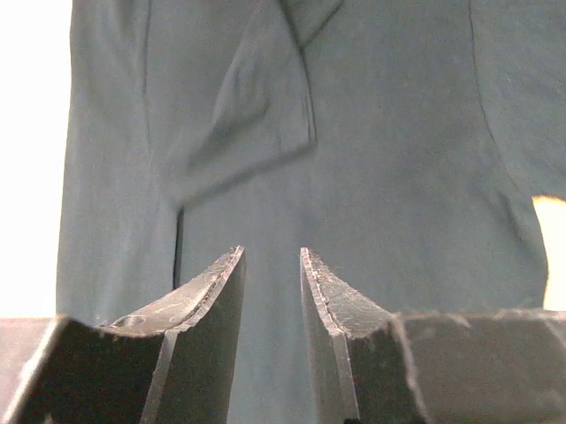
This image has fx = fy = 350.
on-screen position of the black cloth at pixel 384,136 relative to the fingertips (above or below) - above
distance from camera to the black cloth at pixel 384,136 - 23.4 centimeters
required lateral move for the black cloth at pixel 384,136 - right
